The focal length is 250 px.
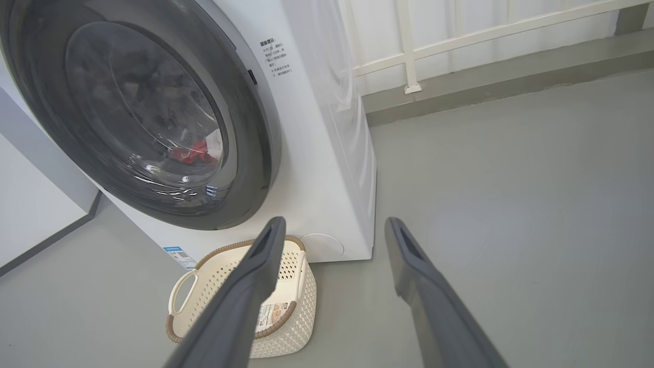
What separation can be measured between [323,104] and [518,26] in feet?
3.290

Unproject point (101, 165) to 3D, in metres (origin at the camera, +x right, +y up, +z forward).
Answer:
(-0.448, 0.035, 0.491)

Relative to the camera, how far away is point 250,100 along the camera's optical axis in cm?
32.3

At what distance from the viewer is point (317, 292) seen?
567 mm

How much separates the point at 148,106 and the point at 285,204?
349mm

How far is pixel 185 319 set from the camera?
499 millimetres

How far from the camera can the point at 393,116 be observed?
1.065m

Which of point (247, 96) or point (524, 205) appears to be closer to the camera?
point (247, 96)

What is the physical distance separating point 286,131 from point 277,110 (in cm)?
3.5

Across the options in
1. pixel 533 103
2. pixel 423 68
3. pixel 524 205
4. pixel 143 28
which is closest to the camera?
pixel 143 28

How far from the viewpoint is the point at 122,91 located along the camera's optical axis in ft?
1.578

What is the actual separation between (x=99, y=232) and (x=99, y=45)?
4.340 ft

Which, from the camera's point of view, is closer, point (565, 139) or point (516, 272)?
point (516, 272)

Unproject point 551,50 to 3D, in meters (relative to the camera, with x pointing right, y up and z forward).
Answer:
(0.939, 0.549, 0.989)

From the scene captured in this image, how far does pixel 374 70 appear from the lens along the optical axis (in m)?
1.058

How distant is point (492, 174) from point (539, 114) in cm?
34.6

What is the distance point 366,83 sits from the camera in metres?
1.155

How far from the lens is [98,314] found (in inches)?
30.06

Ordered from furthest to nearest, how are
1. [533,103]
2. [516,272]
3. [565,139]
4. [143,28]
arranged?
[533,103]
[565,139]
[516,272]
[143,28]

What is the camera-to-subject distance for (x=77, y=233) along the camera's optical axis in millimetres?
1399

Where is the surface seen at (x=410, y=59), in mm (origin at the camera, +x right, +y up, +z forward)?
(348, 502, 1002)

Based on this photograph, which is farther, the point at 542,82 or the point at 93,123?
the point at 542,82

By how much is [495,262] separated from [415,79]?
0.821 m
